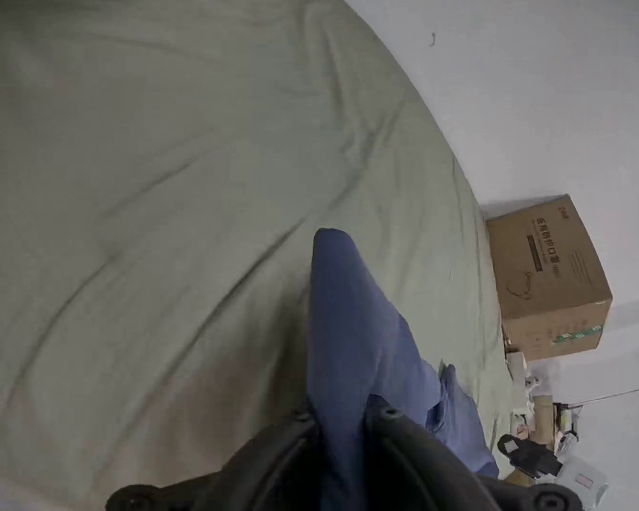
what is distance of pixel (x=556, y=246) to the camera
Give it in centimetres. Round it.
89 cm
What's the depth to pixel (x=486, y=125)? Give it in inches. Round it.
35 in
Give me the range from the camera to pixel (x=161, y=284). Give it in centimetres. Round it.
12 cm
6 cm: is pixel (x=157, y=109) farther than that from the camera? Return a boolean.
True
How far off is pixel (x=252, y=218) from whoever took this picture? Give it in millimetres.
173 mm
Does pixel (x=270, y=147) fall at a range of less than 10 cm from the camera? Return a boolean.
False
